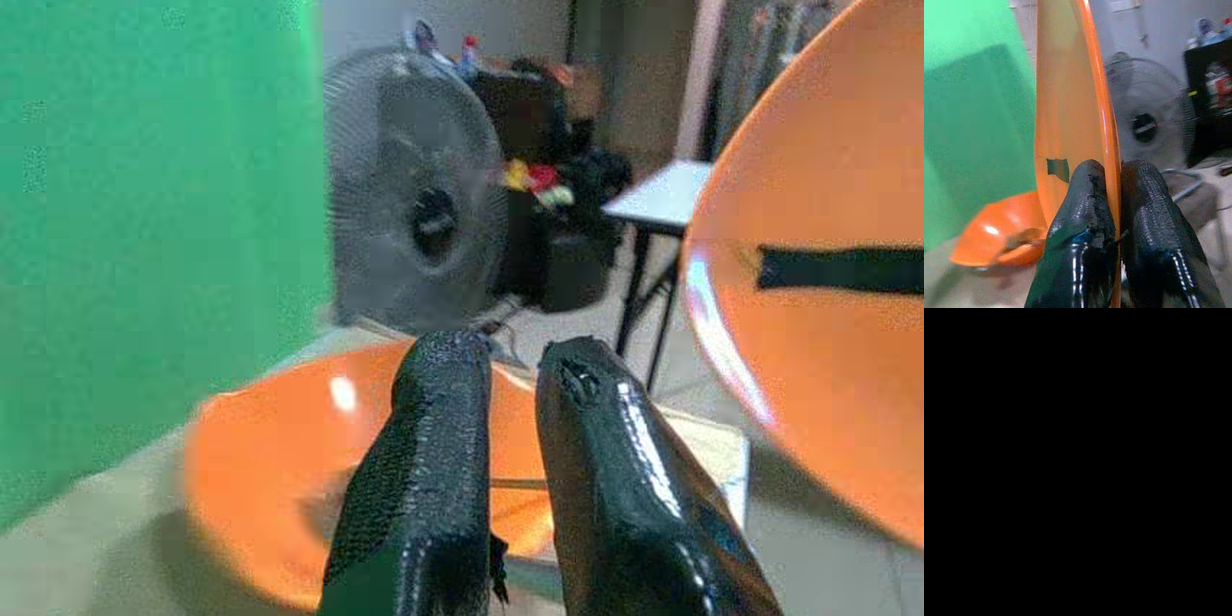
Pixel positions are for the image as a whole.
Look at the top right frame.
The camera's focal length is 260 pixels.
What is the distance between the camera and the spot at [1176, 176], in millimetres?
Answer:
Depth: 988 millimetres.
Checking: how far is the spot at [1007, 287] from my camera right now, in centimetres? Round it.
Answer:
The camera is 37 centimetres from the spot at [1007, 287].
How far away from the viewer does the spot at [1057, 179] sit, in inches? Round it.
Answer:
Roughly 8 inches from the viewpoint.
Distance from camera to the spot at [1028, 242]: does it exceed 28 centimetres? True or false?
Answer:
True
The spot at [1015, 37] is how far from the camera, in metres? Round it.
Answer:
That's 0.57 metres.
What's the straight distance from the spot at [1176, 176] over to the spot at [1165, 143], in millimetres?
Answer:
Somewhere around 200 millimetres.
